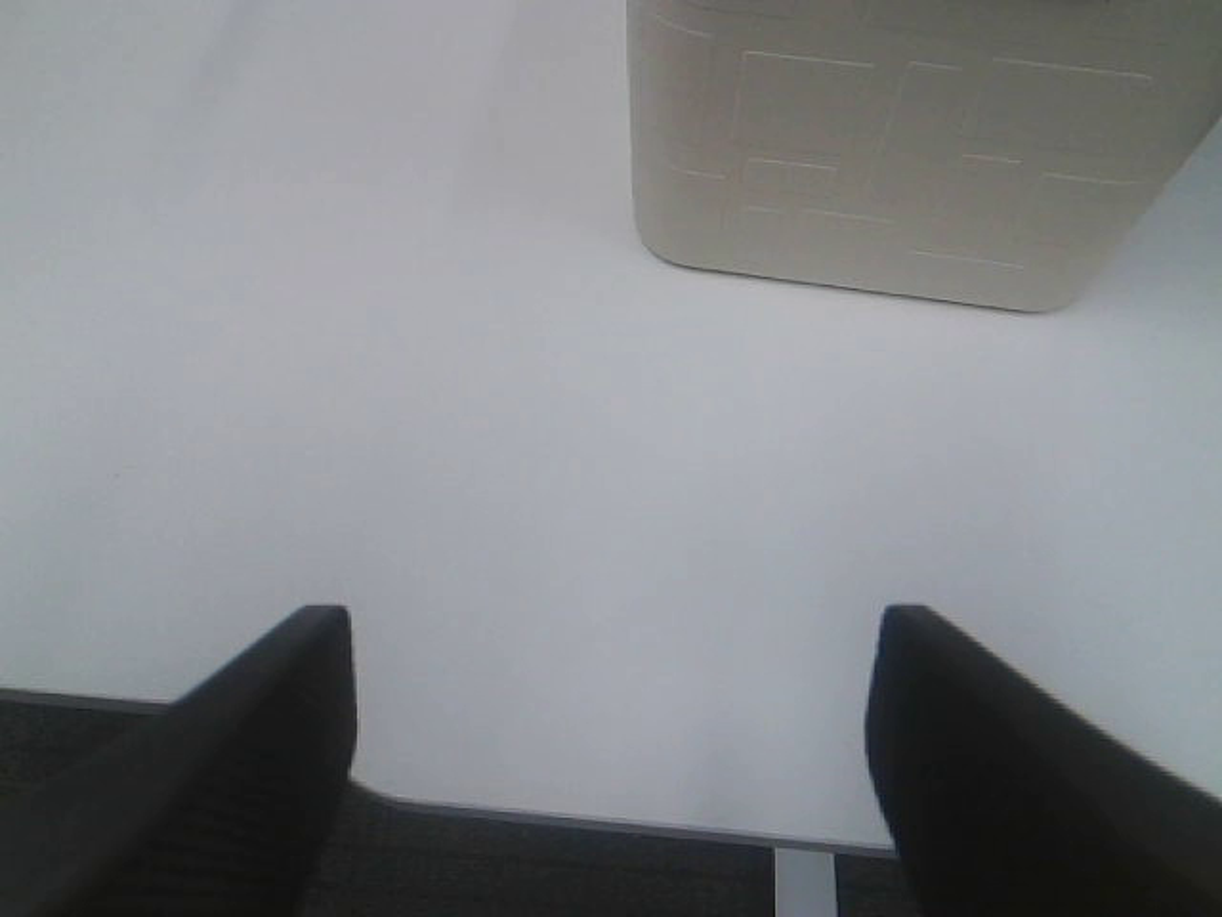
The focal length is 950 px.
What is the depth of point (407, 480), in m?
0.36
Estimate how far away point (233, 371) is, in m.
0.39
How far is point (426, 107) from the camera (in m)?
0.49
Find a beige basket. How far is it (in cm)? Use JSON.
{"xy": [898, 155], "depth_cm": 34.6}
